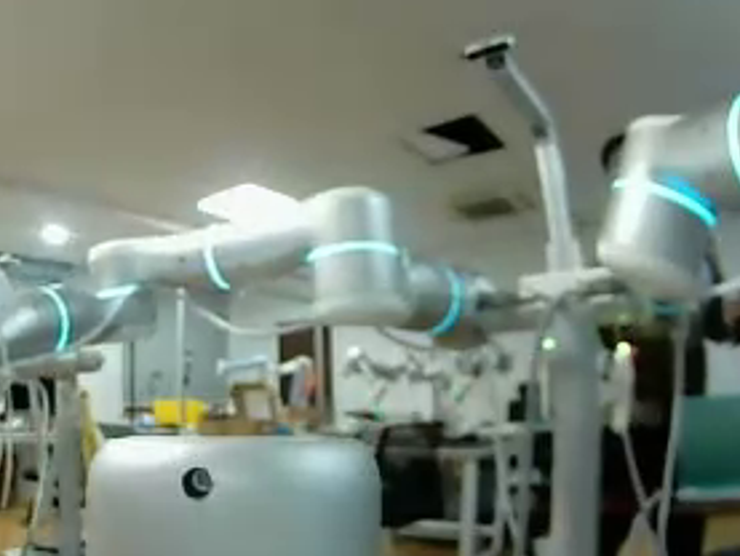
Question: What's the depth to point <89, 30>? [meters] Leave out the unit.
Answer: 2.131

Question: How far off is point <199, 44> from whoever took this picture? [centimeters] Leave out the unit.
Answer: 237.3

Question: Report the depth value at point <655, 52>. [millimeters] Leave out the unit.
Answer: 2375

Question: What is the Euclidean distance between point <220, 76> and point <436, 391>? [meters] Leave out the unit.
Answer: 2.159

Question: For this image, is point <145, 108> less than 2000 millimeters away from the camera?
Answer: No

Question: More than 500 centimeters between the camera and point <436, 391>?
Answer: No

